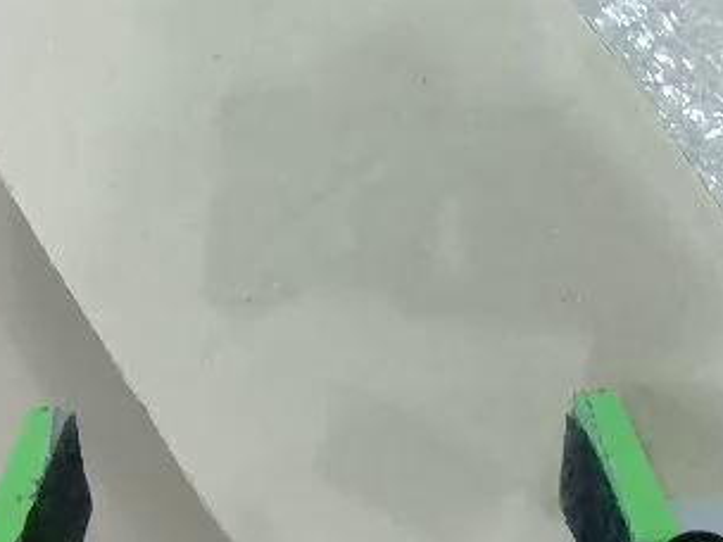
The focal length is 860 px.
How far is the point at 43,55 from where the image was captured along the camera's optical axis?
0.18m

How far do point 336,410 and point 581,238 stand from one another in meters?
0.06

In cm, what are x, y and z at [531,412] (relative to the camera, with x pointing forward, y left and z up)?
(16.3, -3.3, -2.7)

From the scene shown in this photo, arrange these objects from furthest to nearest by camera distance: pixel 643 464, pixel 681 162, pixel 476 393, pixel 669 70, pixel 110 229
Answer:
pixel 669 70 > pixel 110 229 > pixel 476 393 > pixel 681 162 > pixel 643 464

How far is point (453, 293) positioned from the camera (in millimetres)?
163

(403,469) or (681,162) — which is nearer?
(681,162)

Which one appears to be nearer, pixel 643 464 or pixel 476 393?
pixel 643 464

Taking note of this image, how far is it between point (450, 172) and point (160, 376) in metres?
0.08

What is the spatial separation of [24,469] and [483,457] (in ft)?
0.29

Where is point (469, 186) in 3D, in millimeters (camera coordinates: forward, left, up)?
(157, -20, 15)

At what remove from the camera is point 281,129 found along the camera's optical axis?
16.7 cm

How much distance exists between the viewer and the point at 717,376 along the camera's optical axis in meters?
0.15

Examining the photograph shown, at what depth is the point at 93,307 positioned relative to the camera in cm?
19.4

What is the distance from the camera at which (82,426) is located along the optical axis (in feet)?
0.80

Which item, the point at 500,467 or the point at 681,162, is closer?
the point at 681,162

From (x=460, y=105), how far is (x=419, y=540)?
0.09m

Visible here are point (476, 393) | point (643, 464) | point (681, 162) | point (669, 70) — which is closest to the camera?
point (643, 464)

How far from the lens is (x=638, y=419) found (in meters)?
0.16

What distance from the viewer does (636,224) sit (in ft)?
0.48

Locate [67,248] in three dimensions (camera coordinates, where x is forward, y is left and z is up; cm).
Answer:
(19.3, 6.8, 0.4)

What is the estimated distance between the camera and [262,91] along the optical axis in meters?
0.17

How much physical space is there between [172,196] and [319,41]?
0.05m

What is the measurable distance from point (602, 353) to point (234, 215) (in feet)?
0.26
